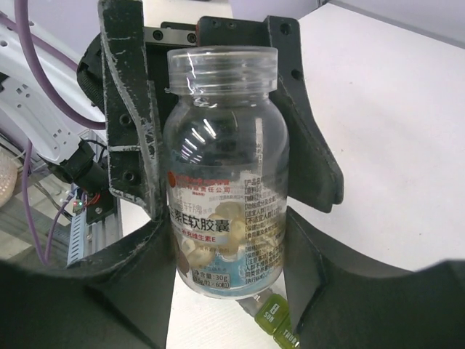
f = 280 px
[request] Tell me the width of the bottle in the real world. Tell me briefly.
[reply] 0.046 m, roughly.
[request] how long is the bottle
Tell me briefly.
[reply] It's about 0.095 m long.
[request] Where along the depth axis is the bottle, counting from the camera? Tell me briefly.
[reply] Depth: 0.095 m.
